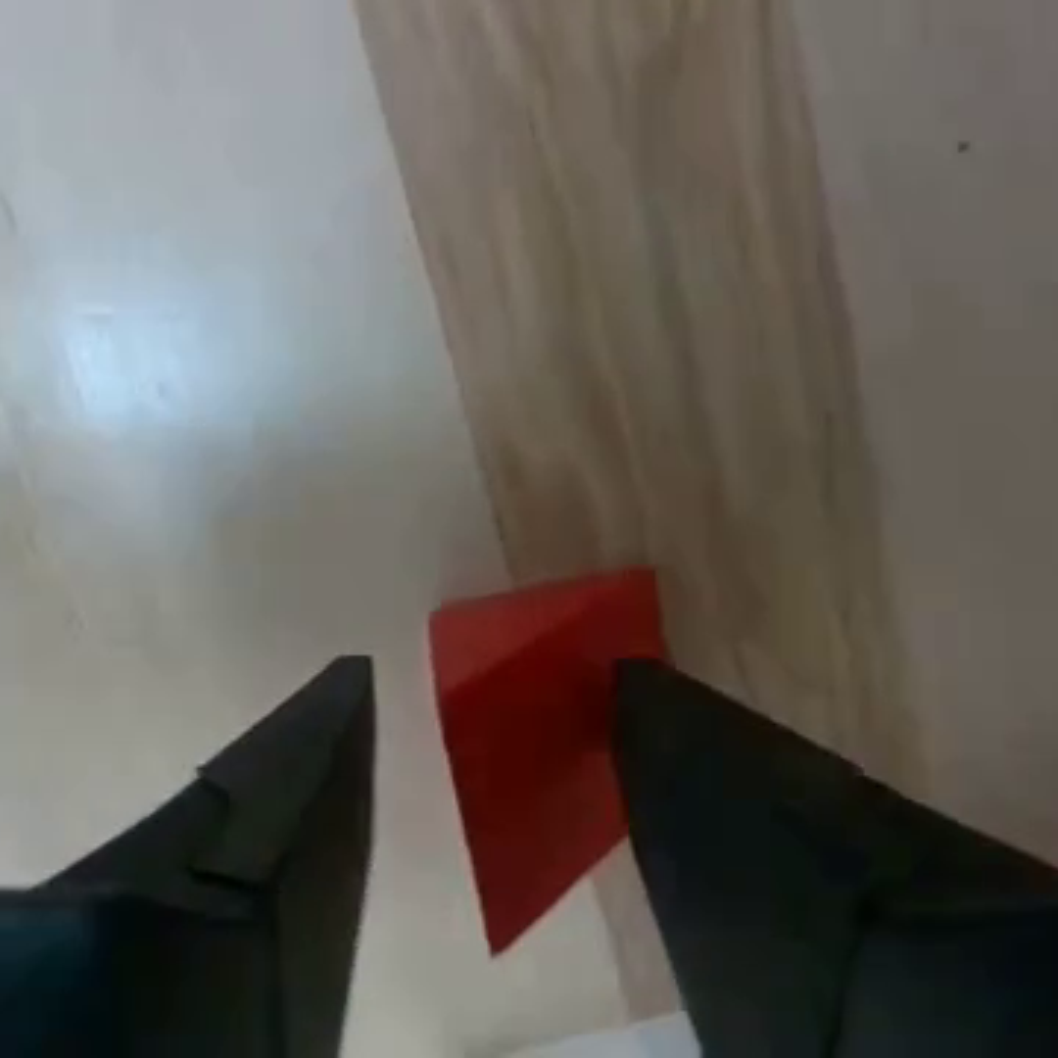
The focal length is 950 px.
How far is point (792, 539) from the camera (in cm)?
11.8
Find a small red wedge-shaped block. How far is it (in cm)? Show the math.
Position in the image: (548, 733)
Edge pixels: (536, 586), (587, 870)
Apparent size = sqrt((587 - 536)**2 + (870 - 586)**2) = 289 px
Physical size ~ 3.3 cm
Depth = focal length * physical size / apparent size = 950 * 3.3 / 289 = 10.8 cm
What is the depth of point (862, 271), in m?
0.110
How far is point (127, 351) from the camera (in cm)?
11.1
